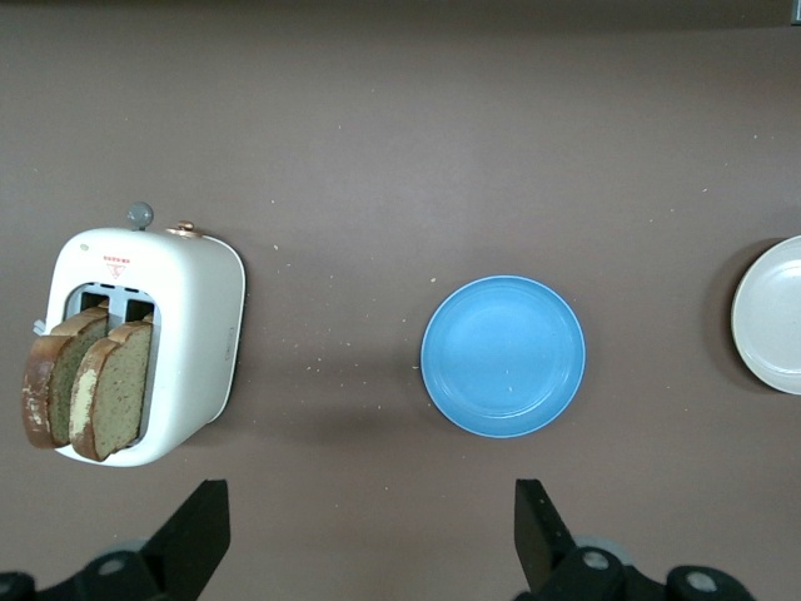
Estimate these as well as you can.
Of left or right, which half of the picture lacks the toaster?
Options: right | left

right

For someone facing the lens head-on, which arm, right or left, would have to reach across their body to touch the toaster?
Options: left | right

left

